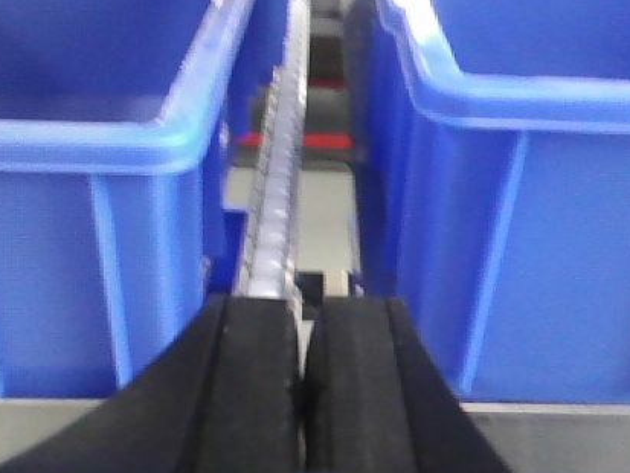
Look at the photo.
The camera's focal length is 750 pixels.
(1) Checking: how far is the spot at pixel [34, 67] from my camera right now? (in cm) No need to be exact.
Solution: 72 centimeters or so.
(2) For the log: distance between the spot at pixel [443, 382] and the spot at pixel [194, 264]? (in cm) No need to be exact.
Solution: Around 29 centimeters.
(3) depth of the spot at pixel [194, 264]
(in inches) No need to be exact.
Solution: The camera is 15 inches from the spot at pixel [194, 264].
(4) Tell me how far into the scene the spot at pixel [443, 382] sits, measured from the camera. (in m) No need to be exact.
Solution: That's 0.10 meters.
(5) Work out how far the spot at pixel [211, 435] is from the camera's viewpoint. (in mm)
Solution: It's 85 millimeters away.
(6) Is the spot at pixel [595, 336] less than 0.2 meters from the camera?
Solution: nope
